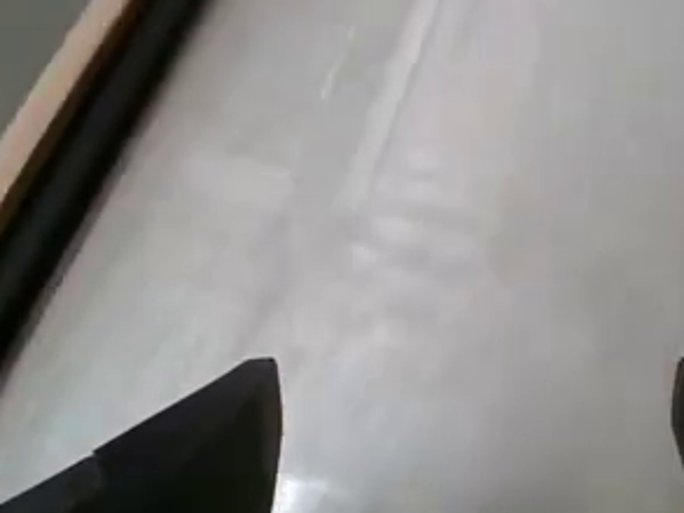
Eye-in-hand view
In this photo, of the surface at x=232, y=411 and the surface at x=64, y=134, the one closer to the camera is the surface at x=232, y=411.
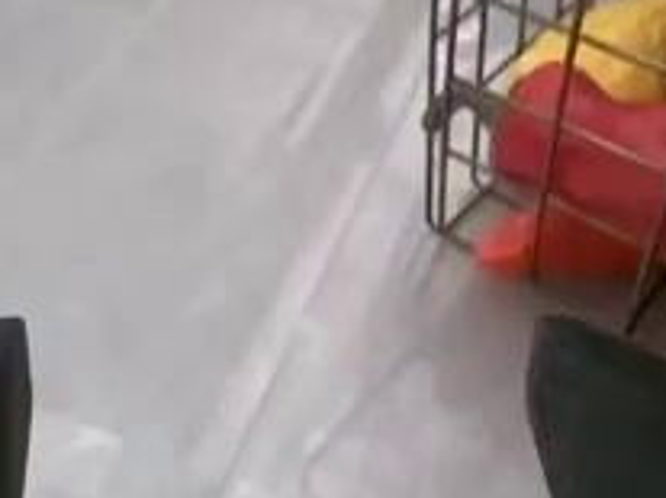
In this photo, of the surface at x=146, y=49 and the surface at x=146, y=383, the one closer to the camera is the surface at x=146, y=383.
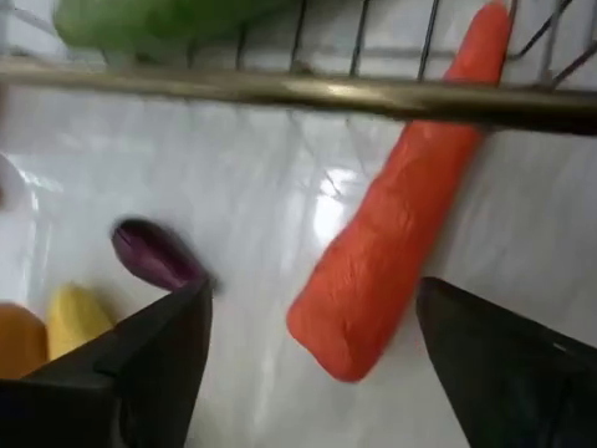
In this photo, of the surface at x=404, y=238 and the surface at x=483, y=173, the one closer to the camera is the surface at x=404, y=238.
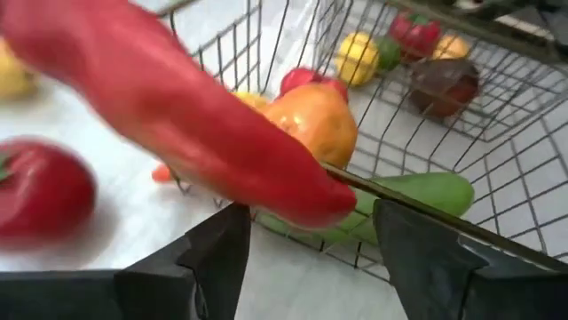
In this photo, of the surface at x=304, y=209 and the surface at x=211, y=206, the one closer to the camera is the surface at x=304, y=209.
